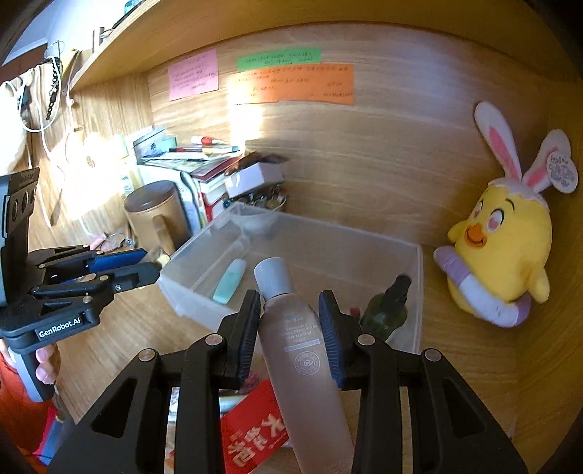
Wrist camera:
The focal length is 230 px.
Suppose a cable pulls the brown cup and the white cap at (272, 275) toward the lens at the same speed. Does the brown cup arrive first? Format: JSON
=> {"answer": "no"}
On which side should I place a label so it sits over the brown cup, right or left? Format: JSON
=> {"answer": "left"}
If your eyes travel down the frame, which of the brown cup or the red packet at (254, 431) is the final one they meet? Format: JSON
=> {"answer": "the red packet"}
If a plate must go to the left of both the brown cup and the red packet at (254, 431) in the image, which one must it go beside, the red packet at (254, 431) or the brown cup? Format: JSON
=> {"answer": "the brown cup"}
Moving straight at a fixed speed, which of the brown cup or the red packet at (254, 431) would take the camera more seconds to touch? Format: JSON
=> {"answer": "the brown cup"}
